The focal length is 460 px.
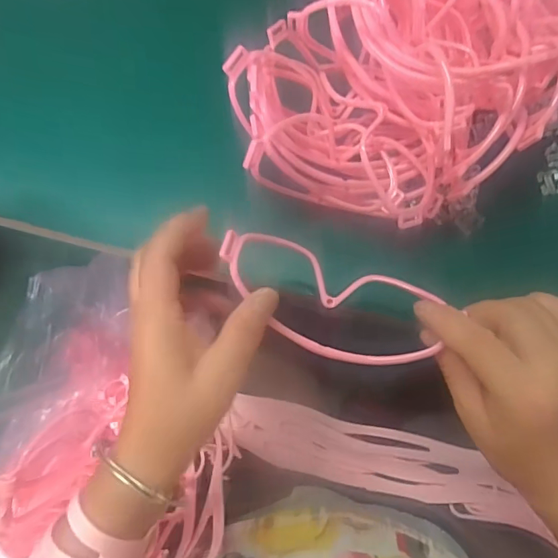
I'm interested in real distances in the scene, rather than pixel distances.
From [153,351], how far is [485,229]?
260mm

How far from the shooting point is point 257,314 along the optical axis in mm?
250

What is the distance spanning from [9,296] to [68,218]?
15.01 inches

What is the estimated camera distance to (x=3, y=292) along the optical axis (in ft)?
3.37

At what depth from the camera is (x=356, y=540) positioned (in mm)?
339

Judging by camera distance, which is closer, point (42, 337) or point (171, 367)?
point (171, 367)

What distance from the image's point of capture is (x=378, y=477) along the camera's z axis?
444 mm

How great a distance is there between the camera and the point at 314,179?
32.0 centimetres

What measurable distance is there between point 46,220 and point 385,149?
648mm

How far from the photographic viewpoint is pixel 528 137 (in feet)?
0.95

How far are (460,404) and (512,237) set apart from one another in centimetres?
14.8

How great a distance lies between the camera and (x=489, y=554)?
384 mm

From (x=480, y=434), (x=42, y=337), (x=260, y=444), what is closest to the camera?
(x=480, y=434)

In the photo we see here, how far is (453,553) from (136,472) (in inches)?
10.98

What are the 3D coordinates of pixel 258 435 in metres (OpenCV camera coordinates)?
(-0.019, 0.146, 0.427)

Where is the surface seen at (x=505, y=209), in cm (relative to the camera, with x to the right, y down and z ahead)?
(17.3, -5.3, 34.9)

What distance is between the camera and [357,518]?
0.36m

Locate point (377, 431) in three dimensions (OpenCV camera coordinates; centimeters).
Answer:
(10.0, 15.4, 46.2)

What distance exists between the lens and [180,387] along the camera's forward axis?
0.762 feet

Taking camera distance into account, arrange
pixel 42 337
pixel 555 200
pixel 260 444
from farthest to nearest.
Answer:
pixel 42 337 > pixel 260 444 > pixel 555 200

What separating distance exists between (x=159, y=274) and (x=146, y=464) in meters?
0.10

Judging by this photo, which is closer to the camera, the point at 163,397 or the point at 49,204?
the point at 163,397

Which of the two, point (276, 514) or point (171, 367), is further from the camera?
point (276, 514)
